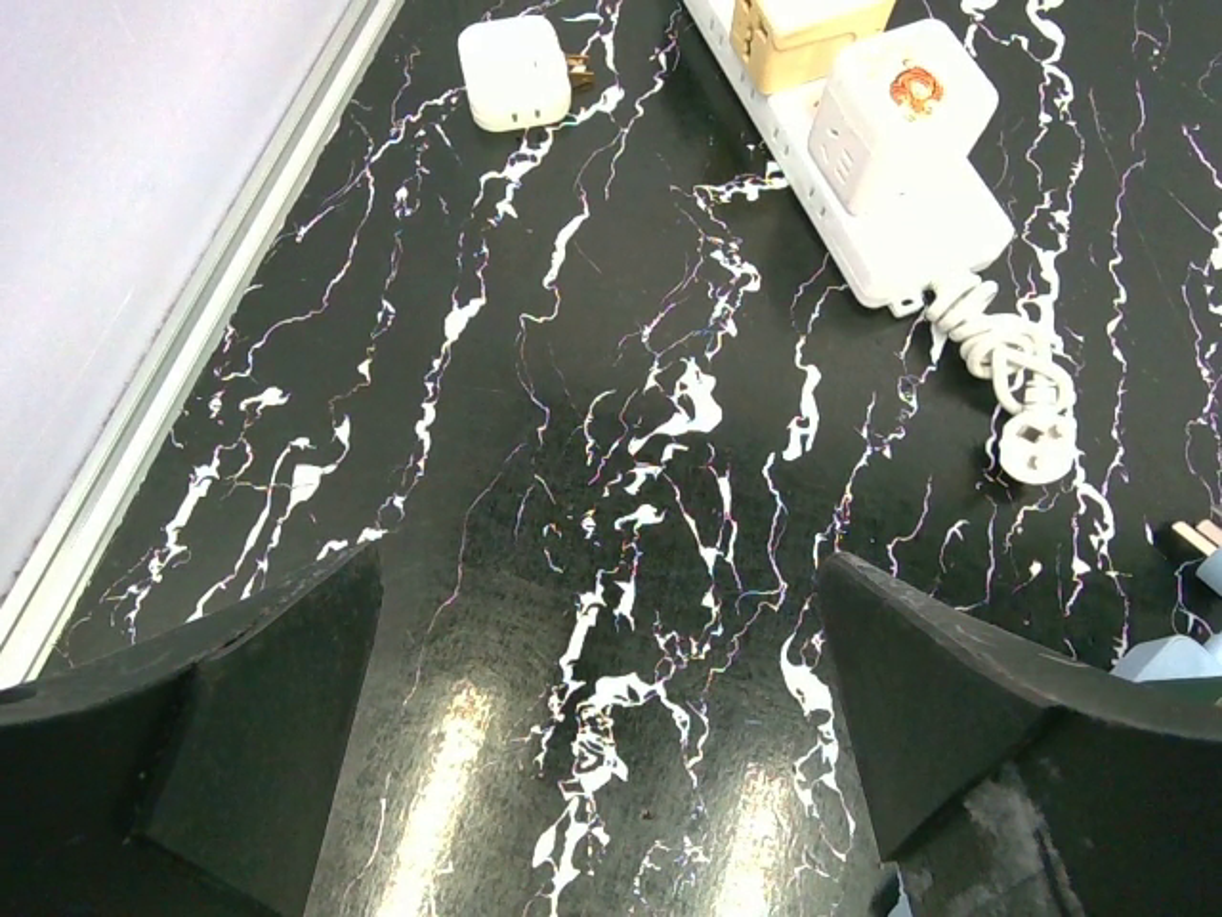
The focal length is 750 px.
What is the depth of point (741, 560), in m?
0.338
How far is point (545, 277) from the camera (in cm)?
38.4
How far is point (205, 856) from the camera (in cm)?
8.3
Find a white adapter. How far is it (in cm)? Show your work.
Pixel: (516, 67)
Edge pixels: (467, 82), (567, 63)
Size in the image = sqrt((567 - 467)^2 + (82 - 63)^2) = 102 px
Physical size ≈ 5.6 cm
Distance from the camera = focal length * physical size / size in the image = 750 * 5.6 / 102 = 41.2 cm
